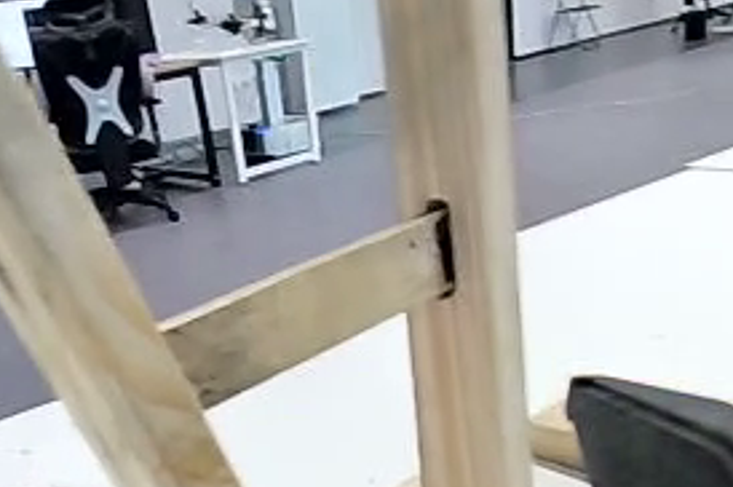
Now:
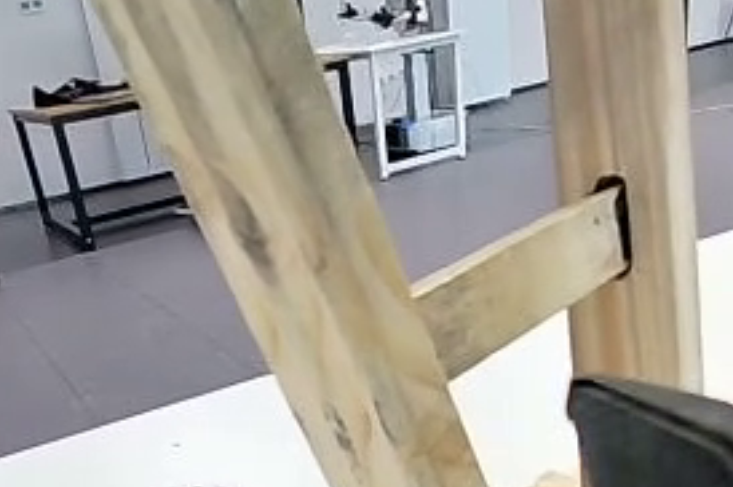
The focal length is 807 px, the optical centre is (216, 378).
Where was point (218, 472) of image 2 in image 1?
[68, 475]
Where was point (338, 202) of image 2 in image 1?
moved
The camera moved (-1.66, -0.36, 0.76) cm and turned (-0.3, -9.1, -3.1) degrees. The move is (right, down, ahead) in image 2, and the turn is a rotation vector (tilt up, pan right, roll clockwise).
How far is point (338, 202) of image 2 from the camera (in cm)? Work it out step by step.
Same point in image 1: it moved, so can't triangulate
Estimated depth ≈ 15.8 cm
